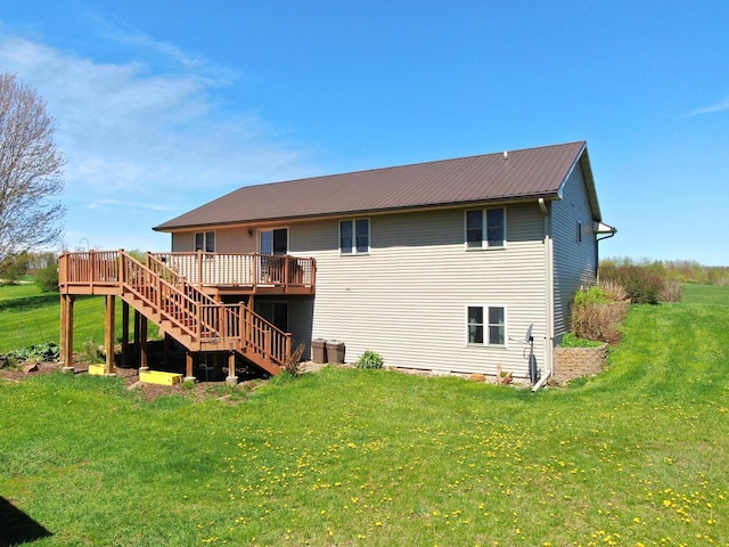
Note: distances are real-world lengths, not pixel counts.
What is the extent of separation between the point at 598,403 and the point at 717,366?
14.3 feet

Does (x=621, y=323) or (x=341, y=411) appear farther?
(x=621, y=323)

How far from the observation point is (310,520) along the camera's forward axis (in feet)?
16.1

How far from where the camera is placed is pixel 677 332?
14.7 meters

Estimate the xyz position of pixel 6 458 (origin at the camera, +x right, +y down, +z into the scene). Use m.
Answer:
(-5.21, 2.69, 6.77)

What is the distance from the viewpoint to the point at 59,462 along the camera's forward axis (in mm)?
6715

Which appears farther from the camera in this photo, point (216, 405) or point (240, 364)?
point (240, 364)

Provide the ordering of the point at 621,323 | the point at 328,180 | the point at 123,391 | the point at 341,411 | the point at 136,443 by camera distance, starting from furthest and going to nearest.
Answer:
1. the point at 328,180
2. the point at 621,323
3. the point at 123,391
4. the point at 341,411
5. the point at 136,443

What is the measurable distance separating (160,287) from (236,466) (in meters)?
7.07

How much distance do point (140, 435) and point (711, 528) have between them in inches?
312

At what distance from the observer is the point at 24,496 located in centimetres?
559

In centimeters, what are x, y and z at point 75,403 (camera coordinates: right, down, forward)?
(-607, 274, 978)

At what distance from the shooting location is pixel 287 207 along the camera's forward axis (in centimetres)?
1728

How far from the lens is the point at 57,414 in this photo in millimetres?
9055

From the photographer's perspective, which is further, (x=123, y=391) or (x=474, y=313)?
(x=474, y=313)

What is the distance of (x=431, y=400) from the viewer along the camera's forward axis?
10.2m

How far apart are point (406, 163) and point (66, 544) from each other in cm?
1695

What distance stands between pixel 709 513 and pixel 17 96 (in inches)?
1240

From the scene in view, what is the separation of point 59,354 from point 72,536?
12.4 metres

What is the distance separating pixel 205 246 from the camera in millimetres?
19094

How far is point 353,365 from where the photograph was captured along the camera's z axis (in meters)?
15.0

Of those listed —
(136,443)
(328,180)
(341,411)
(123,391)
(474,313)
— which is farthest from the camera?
(328,180)

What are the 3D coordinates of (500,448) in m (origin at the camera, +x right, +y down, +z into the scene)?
(2.03, 2.61, 6.95)
